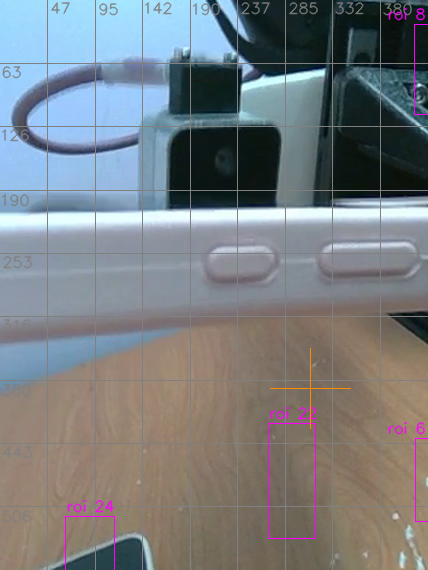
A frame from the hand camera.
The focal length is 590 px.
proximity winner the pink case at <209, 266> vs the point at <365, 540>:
pink case at <209, 266>
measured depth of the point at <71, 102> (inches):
28
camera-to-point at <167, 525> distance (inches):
15
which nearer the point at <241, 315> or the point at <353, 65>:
point at <241, 315>
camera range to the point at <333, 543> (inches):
12
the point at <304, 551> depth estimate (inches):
12
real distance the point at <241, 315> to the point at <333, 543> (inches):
12
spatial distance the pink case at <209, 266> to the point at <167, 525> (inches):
14
